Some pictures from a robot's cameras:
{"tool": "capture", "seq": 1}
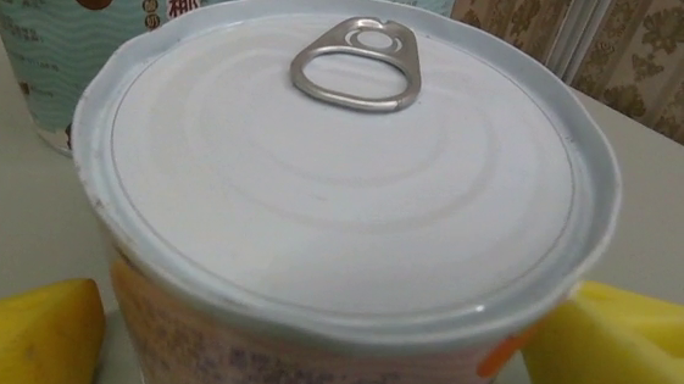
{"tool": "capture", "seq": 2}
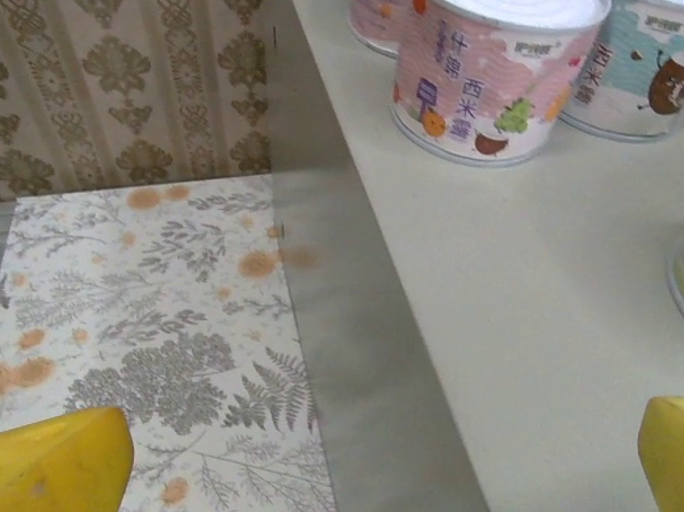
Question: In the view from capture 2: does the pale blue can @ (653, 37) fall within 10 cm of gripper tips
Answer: no

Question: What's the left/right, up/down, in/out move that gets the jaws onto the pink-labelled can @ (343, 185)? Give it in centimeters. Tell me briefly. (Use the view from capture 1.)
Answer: Approximately 0.4 cm right, 3.7 cm up and 1.6 cm back.

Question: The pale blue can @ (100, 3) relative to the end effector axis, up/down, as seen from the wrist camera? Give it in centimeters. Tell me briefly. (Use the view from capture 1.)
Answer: 4.9 cm up.

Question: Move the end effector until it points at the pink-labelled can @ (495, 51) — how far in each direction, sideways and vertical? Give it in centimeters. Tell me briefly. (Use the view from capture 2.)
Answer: It needs 3.9 cm right and 5.4 cm up.

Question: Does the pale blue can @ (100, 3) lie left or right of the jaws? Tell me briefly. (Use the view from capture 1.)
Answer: Left, I think.

